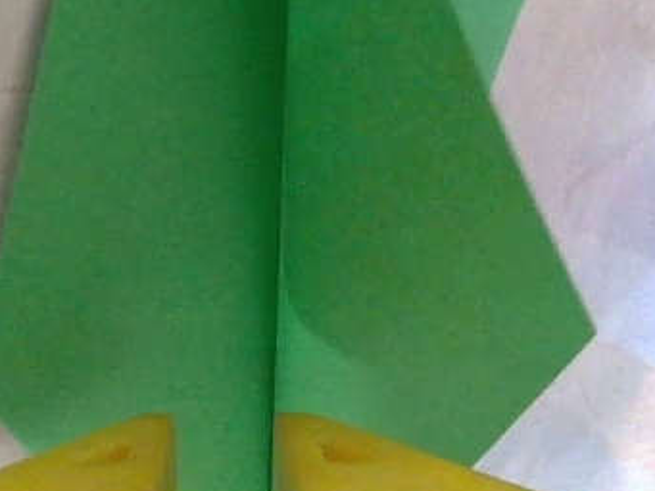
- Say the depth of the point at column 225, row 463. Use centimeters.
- 13.4 cm.
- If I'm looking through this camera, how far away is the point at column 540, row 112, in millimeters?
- 179 mm.
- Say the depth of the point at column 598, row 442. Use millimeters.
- 354 mm.
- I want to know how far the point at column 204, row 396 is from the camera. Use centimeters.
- 12.2 cm.
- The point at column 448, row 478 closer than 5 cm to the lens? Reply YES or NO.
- NO.
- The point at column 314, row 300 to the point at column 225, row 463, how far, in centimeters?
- 3.3 cm.
